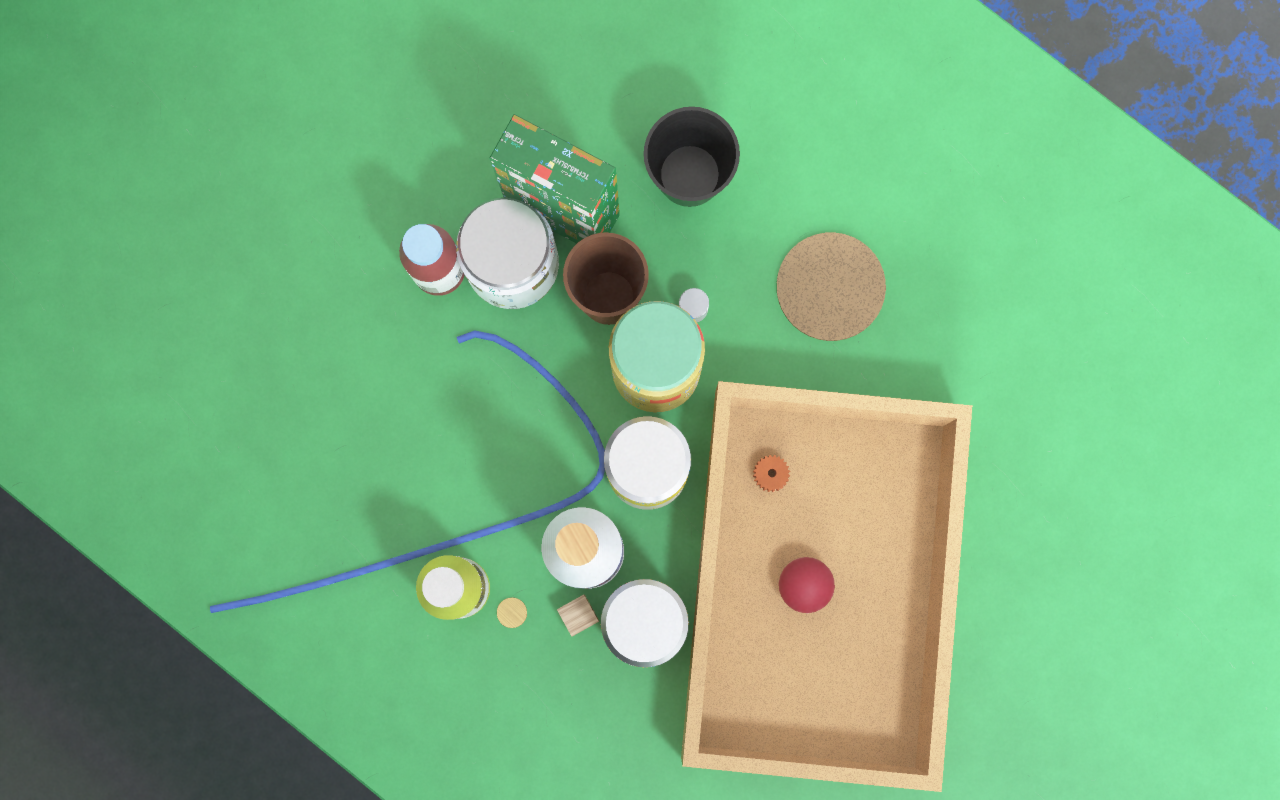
**Could you tell me how far apart the can at pixel (647, 462) and the jar at pixel (508, 253) really are, in m? Reply in plain English.**
~0.2 m

**Tell me if the can at pixel (647, 462) is wider than 0.04 m. True or false?**
True

**Need depth of the can at pixel (647, 462) from the camera. [m] Reply in plain English.**
1.5 m or so.

**Quick check: the jar at pixel (508, 253) wider than 0.1 m? True or false?**
False

